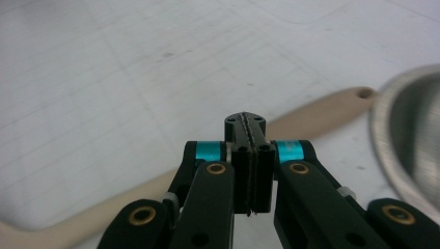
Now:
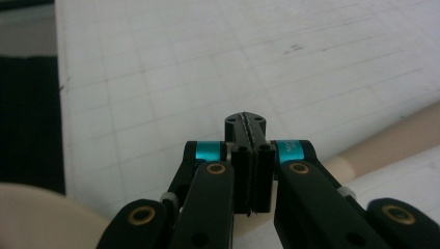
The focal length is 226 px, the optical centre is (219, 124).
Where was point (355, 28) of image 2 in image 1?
[217, 27]
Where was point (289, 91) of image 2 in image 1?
[159, 90]
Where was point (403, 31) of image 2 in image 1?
[256, 19]
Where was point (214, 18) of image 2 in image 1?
[103, 51]
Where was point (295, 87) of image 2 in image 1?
[164, 86]
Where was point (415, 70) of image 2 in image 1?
[263, 45]
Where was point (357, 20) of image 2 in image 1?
[219, 20]
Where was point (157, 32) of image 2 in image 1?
[56, 74]
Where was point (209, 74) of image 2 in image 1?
[96, 94]
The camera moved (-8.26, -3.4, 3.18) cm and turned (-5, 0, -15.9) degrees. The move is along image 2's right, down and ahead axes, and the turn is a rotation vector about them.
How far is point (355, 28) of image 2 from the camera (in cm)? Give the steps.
Match in image 1: (217, 27)
Lens distortion: small
Corrected for the turn = (217, 27) rotated by (5, 0, 15.9) degrees = (247, 6)
Shift in x = 247 - 355 = -108 px
Pixels from centre = 247 - 219 = 28 px
Depth = (focal length × move right - pixels from centre × move ahead) / shift = (226 × (-8.26) - 28 × 3.18) / (-108) = (-1866.76 - 89.04) / (-108) = -1955.8 / (-108) = 18.1 cm
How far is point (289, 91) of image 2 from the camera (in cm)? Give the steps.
Match in image 1: (159, 90)
Lens distortion: small
Corrected for the turn = (159, 90) rotated by (5, 0, 15.9) degrees = (172, 54)
Shift in x = 172 - 289 = -117 px
Pixels from centre = 172 - 219 = -47 px
Depth = (focal length × move right - pixels from centre × move ahead) / shift = (226 × (-8.26) - (-47) × 3.18) / (-117) = (-1866.76 - (-149.46)) / (-117) = -1717.3 / (-117) = 14.7 cm
